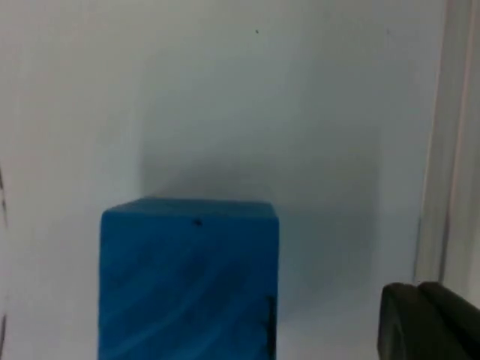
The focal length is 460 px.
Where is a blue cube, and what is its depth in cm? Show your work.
Position in the image: (189, 277)
Opposite edges: (100, 279), (277, 279)
Size in pixels = 277 - 100 = 177 px
Physical size: about 4.9 cm
Depth = focal length * physical size / size in pixels = 460 * 4.9 / 177 = 12.7 cm
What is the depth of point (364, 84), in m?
0.18
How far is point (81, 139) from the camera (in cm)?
18.0
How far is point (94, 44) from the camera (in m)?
0.18
